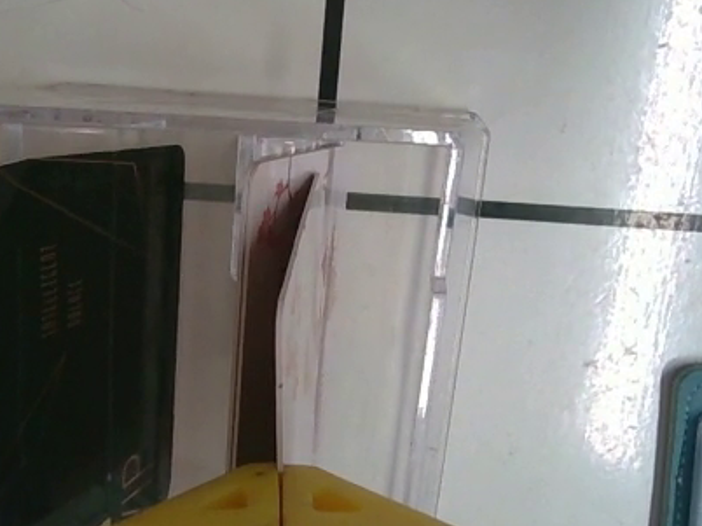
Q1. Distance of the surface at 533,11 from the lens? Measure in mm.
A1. ~150 millimeters.

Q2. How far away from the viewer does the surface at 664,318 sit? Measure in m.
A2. ~0.17 meters.

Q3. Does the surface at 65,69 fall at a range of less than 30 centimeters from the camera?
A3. Yes.

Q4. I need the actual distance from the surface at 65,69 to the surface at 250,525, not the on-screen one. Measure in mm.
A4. ~110 millimeters.

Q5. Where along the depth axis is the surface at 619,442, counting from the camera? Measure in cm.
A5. ~18 centimeters.

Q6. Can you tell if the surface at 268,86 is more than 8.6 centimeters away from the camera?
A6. Yes.

